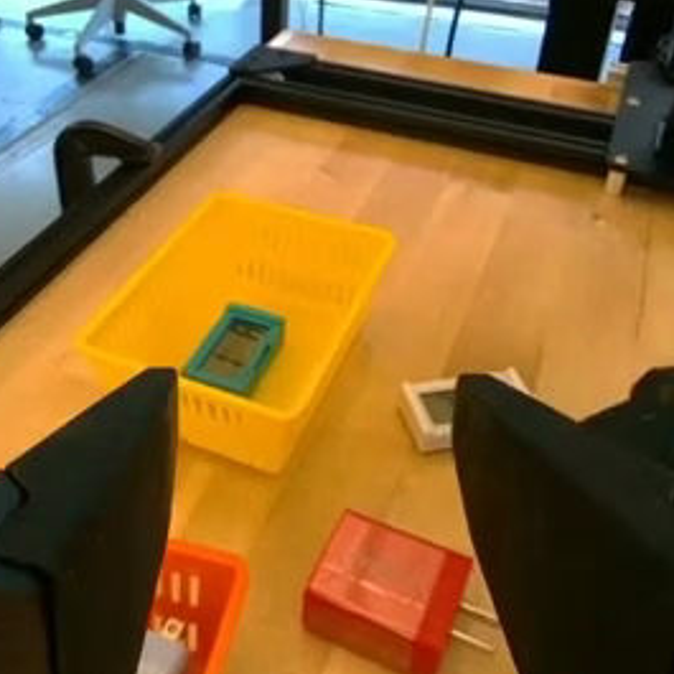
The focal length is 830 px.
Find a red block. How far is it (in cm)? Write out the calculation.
Location: (387, 586)
Endpoints: (315, 567), (452, 622)
Span in the image = √((452 - 315)² + (622 - 567)²) = 148 px
Physical span ≈ 5.4 cm
Distance = focal length · physical span / span in the image = 830 · 5.4 / 148 = 30.3 cm
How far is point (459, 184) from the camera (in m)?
0.609
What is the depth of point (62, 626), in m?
0.061
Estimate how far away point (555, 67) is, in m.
0.994
